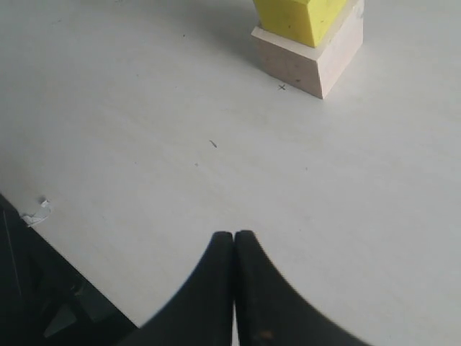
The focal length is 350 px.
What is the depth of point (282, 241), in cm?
37.2
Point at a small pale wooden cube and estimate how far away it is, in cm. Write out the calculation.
Position in the image: (310, 68)
Edges: (265, 69), (362, 41)
Size in pixels = sqrt((362 - 265)**2 + (69 - 41)**2) = 101 px
Actual size ~ 11.2 cm
Depth = focal length * actual size / size in pixels = 350 * 11.2 / 101 = 38.8 cm
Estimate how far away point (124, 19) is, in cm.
54.7
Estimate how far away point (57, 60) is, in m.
0.566
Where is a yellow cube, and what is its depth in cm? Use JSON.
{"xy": [301, 21], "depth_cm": 31.2}
